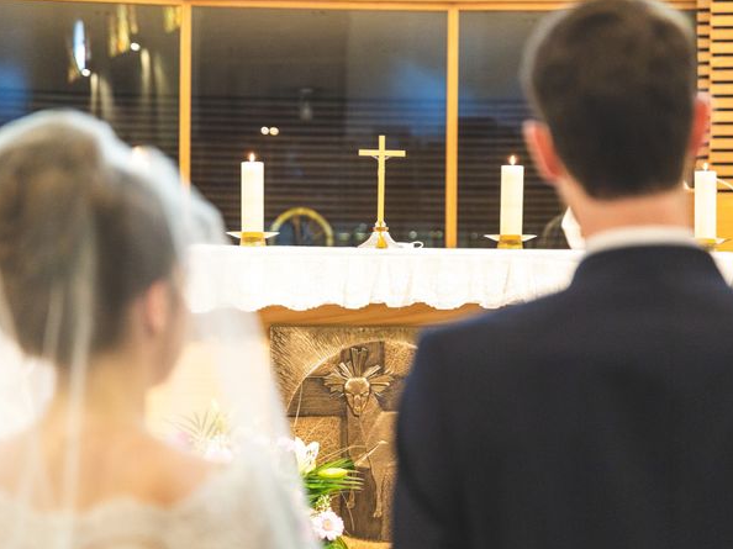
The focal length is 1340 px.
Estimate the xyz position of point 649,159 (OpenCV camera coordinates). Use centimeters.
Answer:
(31, -13, 147)

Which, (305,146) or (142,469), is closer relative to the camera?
(142,469)

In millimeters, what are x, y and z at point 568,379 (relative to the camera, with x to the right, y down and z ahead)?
(212, 110, 1409)

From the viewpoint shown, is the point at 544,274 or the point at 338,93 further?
the point at 338,93

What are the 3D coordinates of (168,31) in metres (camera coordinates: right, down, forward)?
(-1.20, -1.48, 8.17)

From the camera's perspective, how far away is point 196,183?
8220 mm

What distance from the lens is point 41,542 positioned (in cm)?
149

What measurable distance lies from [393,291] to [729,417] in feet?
12.5

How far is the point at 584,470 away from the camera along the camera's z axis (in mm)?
1426

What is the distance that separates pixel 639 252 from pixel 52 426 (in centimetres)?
69

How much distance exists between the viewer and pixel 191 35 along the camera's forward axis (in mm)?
8189

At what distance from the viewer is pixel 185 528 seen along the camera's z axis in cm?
149

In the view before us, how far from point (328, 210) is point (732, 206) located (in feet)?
8.16

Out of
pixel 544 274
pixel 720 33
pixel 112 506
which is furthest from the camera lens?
pixel 720 33

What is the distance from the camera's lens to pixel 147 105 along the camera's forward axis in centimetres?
817

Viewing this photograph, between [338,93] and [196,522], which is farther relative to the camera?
[338,93]

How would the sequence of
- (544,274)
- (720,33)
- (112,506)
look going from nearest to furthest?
(112,506) < (544,274) < (720,33)

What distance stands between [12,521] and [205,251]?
467 millimetres

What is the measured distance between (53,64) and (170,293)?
6849 millimetres

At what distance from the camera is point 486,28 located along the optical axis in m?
8.22

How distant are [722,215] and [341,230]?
2.36 meters

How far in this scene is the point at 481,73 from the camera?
27.0 feet

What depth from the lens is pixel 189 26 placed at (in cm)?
815
